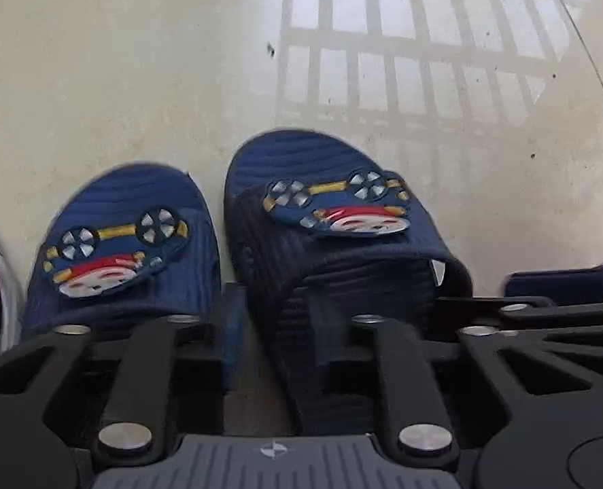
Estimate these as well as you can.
Input: Where in the image do you see the glossy tile floor, and how far from the camera (in cm)?
Output: (129, 11), 30.7 centimetres
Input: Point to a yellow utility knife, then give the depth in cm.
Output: Not in the image
Input: What distance separates the point at (502, 142) from the camera in cm?
Output: 27.9 centimetres
Input: Need depth of the point at (308, 15) from the camera. In cm, please.
Output: 31.5 centimetres
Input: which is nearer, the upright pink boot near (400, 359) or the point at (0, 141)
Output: Upright pink boot not visible
